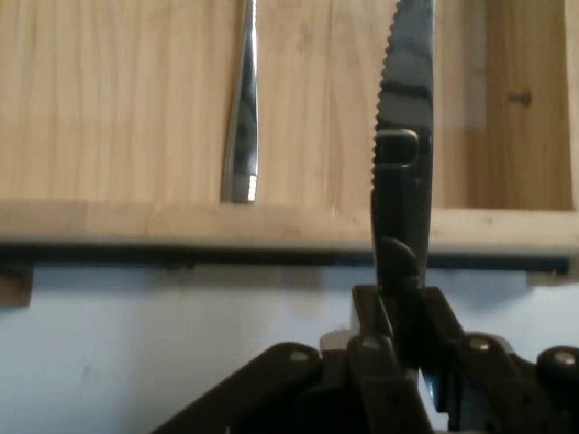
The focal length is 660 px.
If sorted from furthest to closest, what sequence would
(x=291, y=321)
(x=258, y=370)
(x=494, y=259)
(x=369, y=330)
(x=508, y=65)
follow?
(x=291, y=321) > (x=508, y=65) > (x=494, y=259) > (x=369, y=330) > (x=258, y=370)

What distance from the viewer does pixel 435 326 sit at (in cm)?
15.2

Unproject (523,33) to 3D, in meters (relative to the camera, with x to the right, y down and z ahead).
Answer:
(0.123, -0.097, 0.354)

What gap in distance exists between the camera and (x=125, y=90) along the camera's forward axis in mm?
387

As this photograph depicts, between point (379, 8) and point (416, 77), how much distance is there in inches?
9.85

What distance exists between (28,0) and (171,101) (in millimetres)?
106

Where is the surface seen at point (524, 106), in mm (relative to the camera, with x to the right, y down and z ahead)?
(121, -57, 347)

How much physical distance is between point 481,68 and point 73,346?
292mm

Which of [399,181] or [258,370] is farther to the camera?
[399,181]

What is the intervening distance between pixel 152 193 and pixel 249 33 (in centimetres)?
10.9

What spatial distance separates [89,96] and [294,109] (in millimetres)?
120

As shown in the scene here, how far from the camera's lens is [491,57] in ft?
1.285

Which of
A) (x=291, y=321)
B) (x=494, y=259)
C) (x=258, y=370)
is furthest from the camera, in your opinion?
(x=291, y=321)

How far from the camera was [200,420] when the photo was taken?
0.373ft

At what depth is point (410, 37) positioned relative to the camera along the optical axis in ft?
0.545

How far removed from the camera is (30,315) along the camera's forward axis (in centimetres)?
39.8

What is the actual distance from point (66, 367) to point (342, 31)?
25.7cm

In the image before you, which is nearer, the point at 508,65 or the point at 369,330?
the point at 369,330

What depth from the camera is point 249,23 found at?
1.270 feet

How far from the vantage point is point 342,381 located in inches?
5.33

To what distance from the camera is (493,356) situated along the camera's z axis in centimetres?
13.4

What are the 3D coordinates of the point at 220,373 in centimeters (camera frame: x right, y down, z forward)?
(-4.1, 9.2, 39.3)

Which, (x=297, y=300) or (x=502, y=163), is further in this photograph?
(x=297, y=300)
